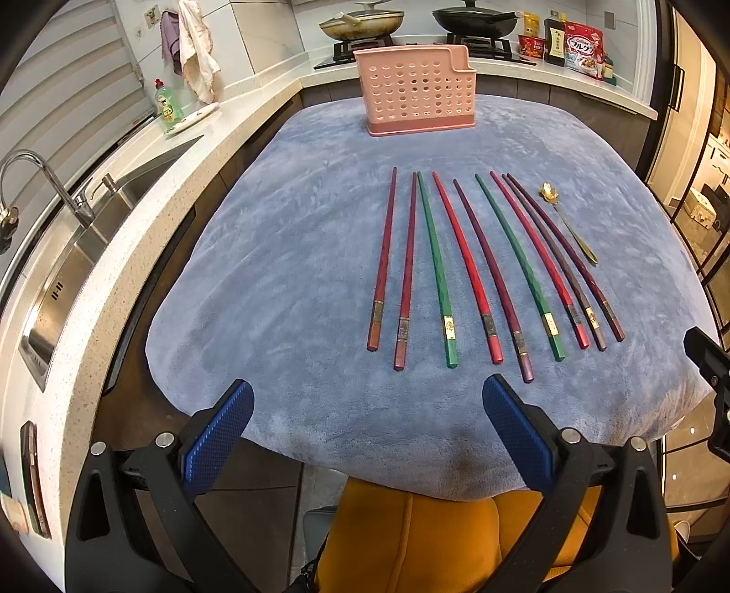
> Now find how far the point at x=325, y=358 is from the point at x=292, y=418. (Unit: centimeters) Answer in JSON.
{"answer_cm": 5.2}
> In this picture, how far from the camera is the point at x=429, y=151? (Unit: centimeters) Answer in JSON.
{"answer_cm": 35.6}
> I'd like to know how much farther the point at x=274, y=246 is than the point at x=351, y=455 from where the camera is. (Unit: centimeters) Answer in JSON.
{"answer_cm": 11.3}
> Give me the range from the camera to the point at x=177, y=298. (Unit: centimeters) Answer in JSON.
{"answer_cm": 26.2}
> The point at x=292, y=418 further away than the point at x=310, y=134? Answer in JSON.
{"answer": false}
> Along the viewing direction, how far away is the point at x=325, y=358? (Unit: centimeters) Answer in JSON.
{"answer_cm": 20.9}
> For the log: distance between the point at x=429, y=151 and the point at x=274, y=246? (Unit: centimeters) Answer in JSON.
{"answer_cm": 25.2}
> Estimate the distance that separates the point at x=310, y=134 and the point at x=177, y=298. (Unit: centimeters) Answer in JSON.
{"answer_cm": 37.2}
